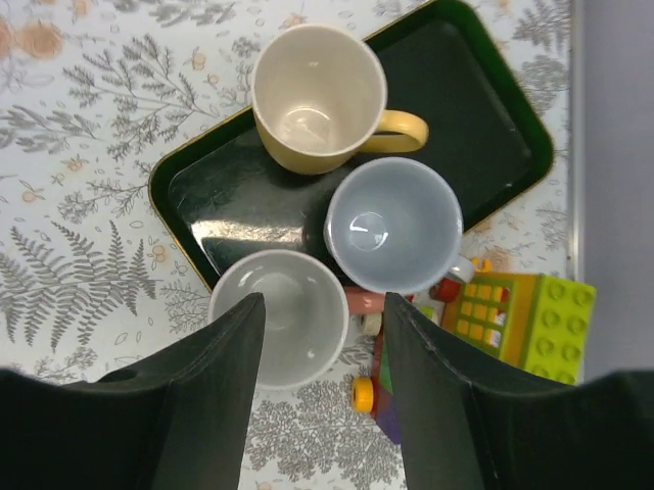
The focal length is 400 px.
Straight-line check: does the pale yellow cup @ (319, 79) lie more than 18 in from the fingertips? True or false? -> False.
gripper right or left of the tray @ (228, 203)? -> right
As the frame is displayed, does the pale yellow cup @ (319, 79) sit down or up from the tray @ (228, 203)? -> up
